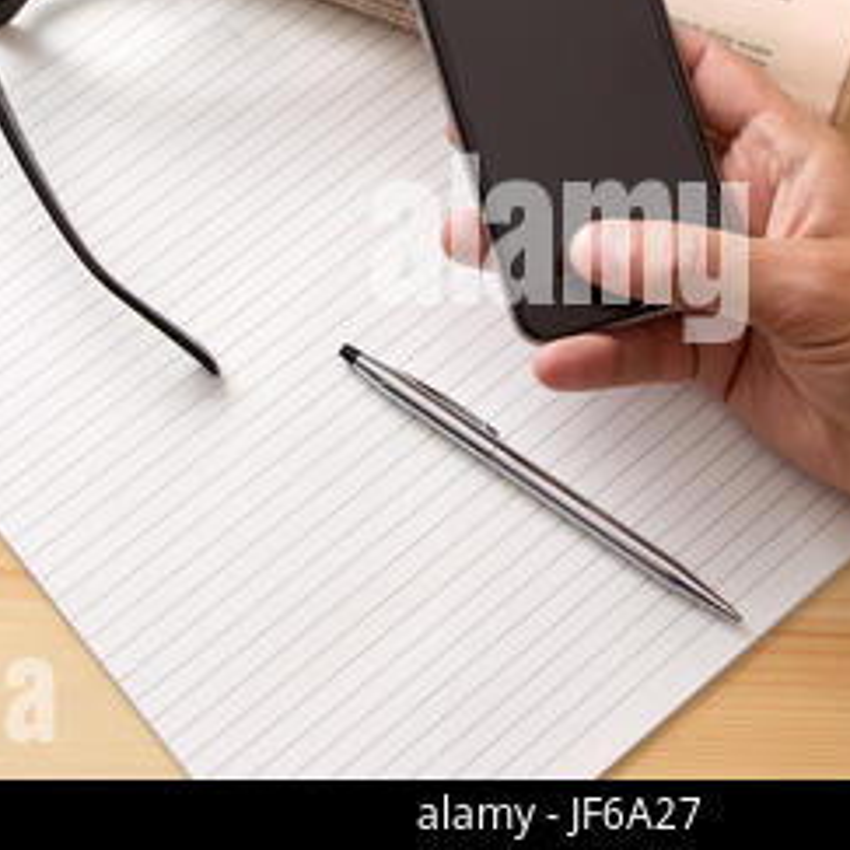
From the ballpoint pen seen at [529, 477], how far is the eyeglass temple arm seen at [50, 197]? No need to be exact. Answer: 6 inches
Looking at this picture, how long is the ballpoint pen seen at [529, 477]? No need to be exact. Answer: 5 inches
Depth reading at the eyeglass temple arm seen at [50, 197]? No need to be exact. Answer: 25 inches
